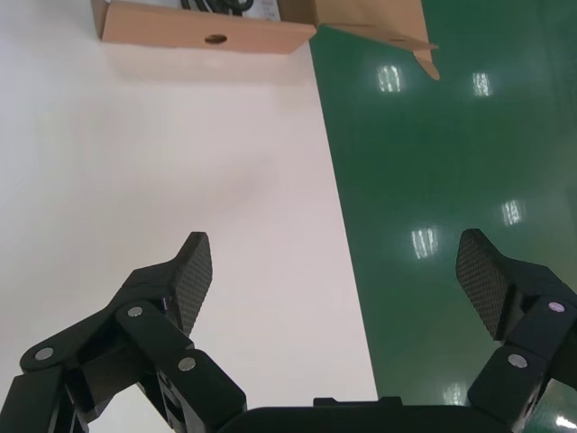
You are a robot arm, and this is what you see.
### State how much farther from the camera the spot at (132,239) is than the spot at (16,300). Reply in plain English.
By about 4.2 centimeters.

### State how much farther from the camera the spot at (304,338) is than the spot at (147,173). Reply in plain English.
By about 5.8 centimeters.

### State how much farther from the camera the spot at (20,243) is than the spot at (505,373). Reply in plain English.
By about 19.5 centimeters.

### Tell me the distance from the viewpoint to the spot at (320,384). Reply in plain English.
Close to 38.0 centimeters.

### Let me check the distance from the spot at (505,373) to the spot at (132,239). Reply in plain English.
28.3 centimeters or so.

